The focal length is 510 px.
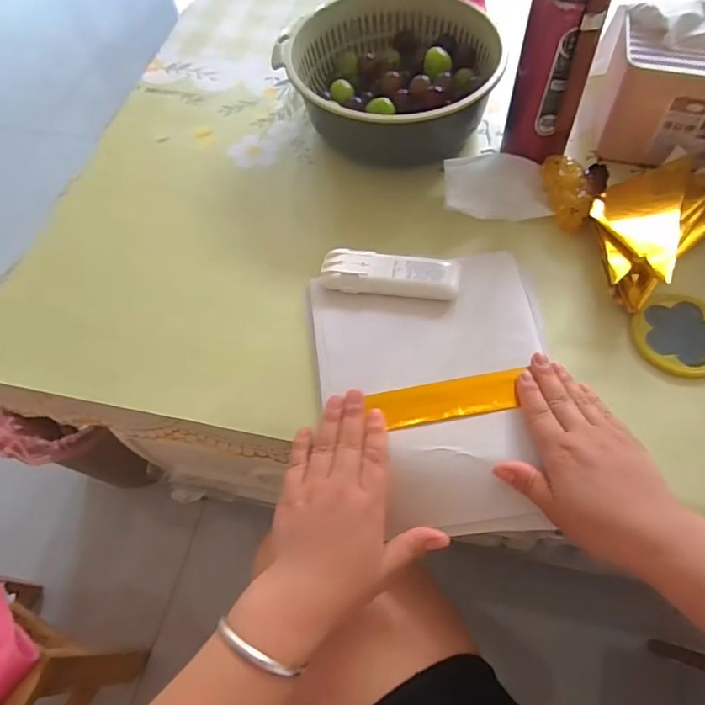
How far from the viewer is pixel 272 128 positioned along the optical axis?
620 mm

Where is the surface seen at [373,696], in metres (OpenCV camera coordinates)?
(0.016, 0.253, 0.355)

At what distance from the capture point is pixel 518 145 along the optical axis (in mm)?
532

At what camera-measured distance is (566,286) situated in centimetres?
46.2

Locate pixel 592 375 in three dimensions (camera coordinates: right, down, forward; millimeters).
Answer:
(205, 20, 414)

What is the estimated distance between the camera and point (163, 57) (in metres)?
0.706

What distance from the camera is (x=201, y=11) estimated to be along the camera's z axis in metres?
0.751

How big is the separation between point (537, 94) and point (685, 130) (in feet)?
0.507

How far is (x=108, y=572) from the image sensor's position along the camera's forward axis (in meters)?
0.891

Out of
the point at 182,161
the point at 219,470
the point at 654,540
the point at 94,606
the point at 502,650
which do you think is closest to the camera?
the point at 654,540

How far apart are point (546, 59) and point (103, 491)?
921 millimetres

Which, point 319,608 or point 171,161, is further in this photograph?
point 171,161

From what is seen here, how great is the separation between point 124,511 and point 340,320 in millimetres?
684

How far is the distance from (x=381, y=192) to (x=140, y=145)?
0.288 metres

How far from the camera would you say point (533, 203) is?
0.505m

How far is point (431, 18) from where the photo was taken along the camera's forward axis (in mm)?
604

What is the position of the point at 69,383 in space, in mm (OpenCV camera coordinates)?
(-240, 28, 453)

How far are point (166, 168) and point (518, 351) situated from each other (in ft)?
1.417

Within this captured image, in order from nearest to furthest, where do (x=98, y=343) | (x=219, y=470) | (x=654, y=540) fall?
(x=654, y=540) → (x=98, y=343) → (x=219, y=470)

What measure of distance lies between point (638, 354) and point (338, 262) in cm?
27.8

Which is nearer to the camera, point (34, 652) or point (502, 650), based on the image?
point (34, 652)

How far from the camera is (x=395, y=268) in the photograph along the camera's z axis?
0.466m

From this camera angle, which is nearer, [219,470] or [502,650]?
[219,470]
